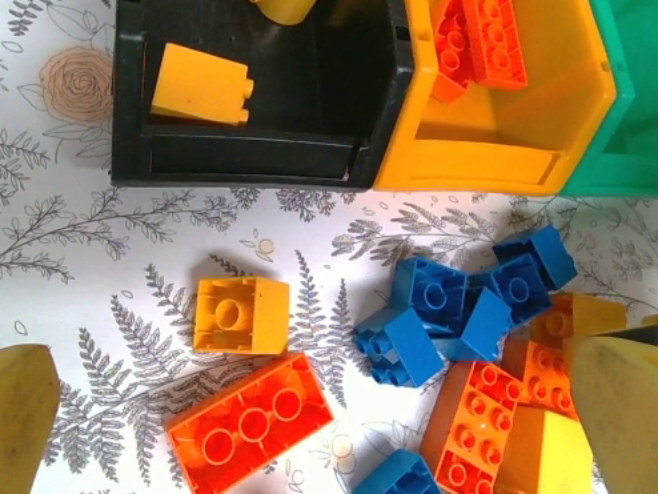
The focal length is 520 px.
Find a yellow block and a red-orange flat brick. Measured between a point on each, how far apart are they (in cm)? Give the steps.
Yellow block: at (199, 84), depth ≈ 23.1 cm
Red-orange flat brick: at (251, 430), depth ≈ 21.2 cm
Difference across the image ≈ 14.7 cm
Depth difference = 23.1 − 21.2 = 1.9 cm
Straight-line distance = √(difference across the image² + depth difference²) = √(14.7² + 1.9²) = 14.8 cm
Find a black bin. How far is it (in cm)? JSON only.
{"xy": [140, 15], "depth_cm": 18.2}
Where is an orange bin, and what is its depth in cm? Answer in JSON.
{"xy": [566, 15], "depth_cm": 28.3}
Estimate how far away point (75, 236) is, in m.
0.226
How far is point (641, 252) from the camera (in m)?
0.351
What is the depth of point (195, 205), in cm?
25.0
